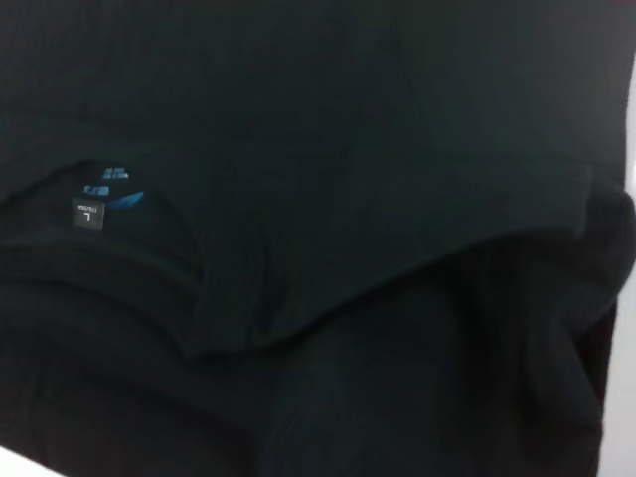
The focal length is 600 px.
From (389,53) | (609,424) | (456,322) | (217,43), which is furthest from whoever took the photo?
(217,43)

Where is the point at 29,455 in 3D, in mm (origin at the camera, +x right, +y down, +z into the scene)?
(-132, 97, 273)

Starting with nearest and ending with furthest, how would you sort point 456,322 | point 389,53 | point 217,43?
point 456,322, point 389,53, point 217,43

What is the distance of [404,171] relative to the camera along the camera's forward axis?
0.270m

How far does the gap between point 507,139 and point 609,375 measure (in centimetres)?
10.3

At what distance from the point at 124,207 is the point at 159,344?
0.077m

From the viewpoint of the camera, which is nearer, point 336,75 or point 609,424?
point 609,424

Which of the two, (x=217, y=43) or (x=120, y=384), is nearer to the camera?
(x=120, y=384)

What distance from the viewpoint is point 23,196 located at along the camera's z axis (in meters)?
0.328

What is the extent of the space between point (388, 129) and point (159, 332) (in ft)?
0.463

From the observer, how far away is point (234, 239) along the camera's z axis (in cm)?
28.3

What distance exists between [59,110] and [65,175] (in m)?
0.054

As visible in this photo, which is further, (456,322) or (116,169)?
(116,169)

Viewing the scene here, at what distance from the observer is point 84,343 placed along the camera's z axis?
0.284 meters

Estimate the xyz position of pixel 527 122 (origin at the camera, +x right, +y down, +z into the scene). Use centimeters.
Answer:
(8.6, -5.0, 25.6)

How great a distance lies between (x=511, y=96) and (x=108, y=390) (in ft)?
0.719

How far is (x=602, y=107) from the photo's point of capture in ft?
0.812

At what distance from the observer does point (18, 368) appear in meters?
0.288

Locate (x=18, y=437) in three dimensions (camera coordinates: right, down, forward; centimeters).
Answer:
(-13.9, 9.0, 27.7)

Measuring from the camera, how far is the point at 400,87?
28.4 centimetres

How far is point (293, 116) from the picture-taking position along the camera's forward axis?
30.3cm

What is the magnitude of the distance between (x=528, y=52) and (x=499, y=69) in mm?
14

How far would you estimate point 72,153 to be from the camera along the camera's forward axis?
0.331 m
